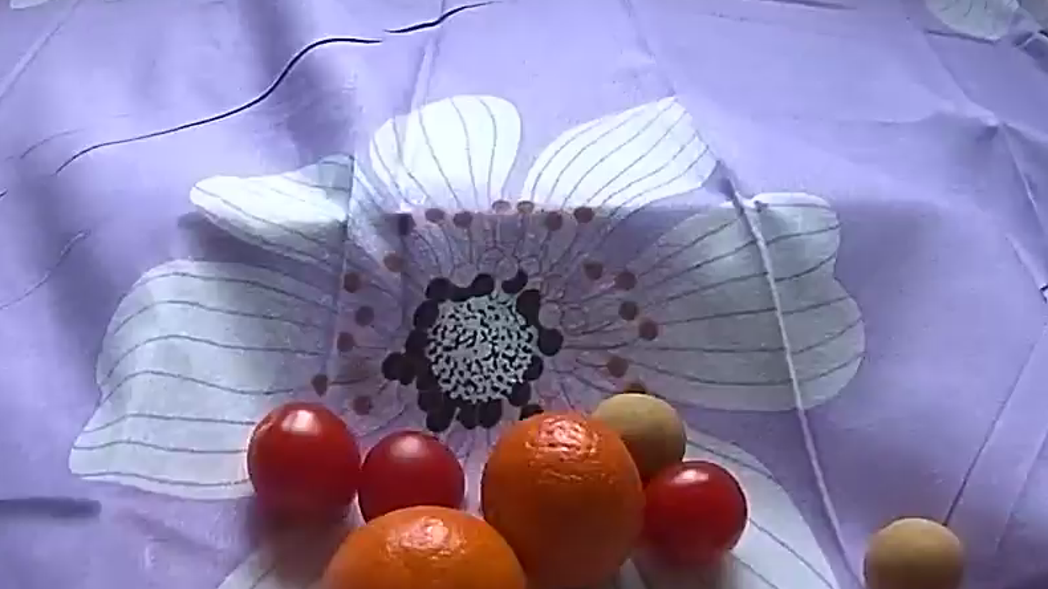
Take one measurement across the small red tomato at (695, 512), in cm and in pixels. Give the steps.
Physical size ≈ 2.6 cm
Edge pixels: (695, 460), (695, 565)
Size in pixels = 565 - 460 = 105 px
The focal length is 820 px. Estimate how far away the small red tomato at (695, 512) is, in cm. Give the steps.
Distance = focal length * physical size / size in pixels = 820 * 2.6 / 105 = 20.3 cm
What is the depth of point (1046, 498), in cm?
18.7
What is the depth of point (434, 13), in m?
0.373
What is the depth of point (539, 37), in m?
0.355
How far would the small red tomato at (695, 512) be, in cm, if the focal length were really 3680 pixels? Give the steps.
Distance = focal length * physical size / size in pixels = 3680 * 2.6 / 105 = 91.1 cm
